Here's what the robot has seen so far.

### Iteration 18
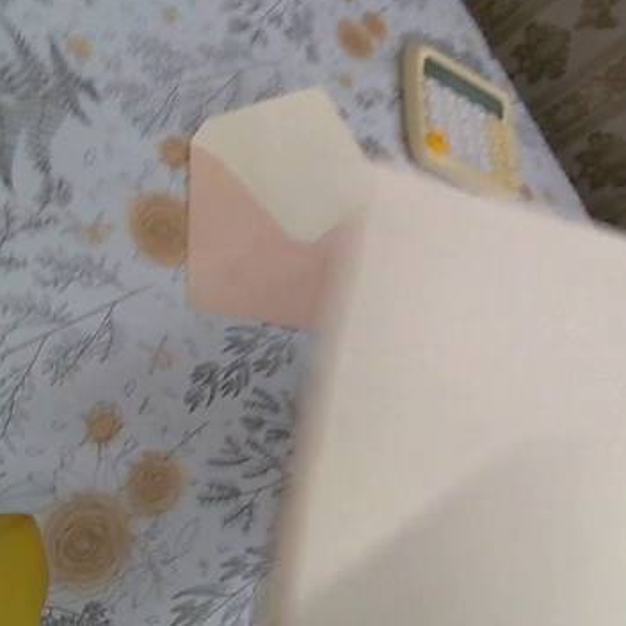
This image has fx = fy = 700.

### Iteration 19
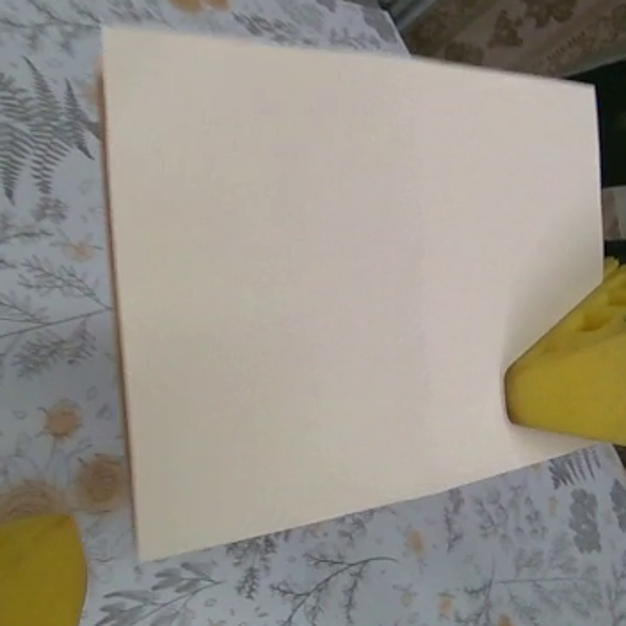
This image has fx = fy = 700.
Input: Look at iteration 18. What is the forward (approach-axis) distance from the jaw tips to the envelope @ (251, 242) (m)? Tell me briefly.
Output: Something like 0.334m.
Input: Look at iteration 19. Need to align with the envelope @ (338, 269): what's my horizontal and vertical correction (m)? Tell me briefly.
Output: About 0.003m to the left and 0.011m up.
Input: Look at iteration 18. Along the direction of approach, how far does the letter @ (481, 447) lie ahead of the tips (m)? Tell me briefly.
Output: 0.033m or so.
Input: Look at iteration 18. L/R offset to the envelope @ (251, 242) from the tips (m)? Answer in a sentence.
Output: My estimate is 0.061m to the left.
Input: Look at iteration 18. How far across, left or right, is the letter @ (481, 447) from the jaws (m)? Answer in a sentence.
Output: It's 0.023m to the right.
